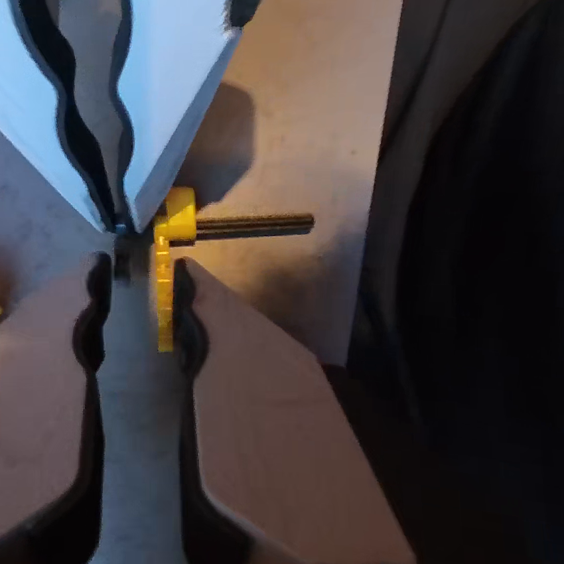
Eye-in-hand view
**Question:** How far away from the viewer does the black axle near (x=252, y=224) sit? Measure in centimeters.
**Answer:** Roughly 16.0 cm from the viewpoint.

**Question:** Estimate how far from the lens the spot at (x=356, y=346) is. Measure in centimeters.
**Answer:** Looks like 28.9 cm.

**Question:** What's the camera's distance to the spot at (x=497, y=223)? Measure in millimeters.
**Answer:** It's 221 mm away.

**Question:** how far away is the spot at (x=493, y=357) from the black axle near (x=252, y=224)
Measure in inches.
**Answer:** That's roughly 4.4 in.

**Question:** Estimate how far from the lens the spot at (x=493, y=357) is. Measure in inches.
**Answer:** About 8.7 in.

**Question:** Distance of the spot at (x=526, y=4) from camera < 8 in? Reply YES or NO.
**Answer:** NO

